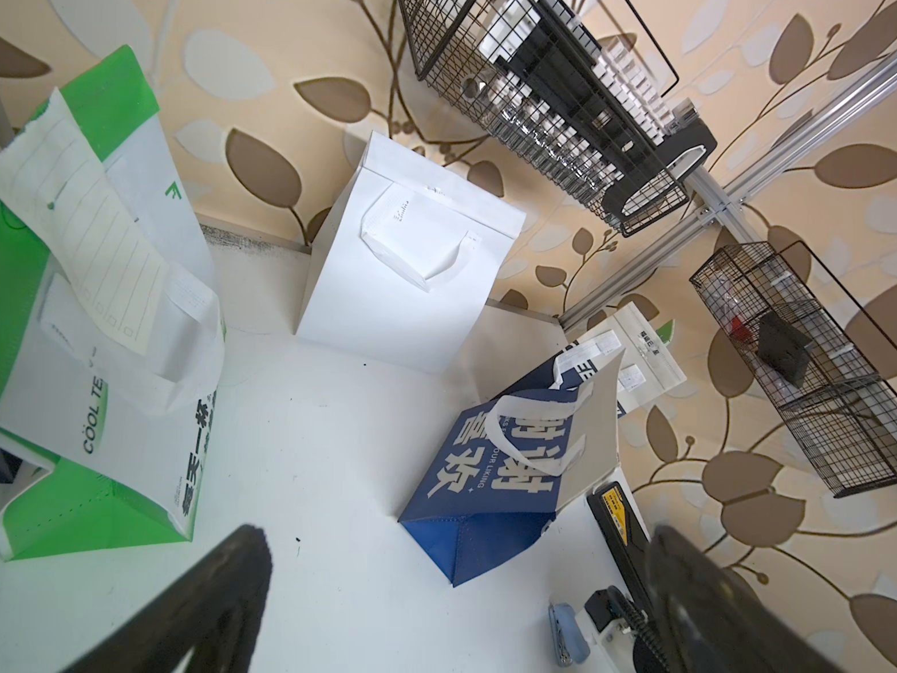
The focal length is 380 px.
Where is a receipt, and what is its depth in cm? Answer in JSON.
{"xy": [48, 177], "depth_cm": 17.8}
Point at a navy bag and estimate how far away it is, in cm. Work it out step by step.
Location: (506, 473)
Opposite edges: (421, 547), (616, 370)
Span in pixels = sqrt((616 - 421)**2 + (547 - 370)**2) = 263 px
Physical span ~ 29.1 cm
Depth = focal length * physical span / span in pixels = 380 * 29.1 / 263 = 42.0 cm
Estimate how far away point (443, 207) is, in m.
0.478
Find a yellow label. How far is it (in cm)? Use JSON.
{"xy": [613, 499], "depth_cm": 67.8}
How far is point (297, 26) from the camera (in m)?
0.387
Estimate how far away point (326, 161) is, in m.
0.509
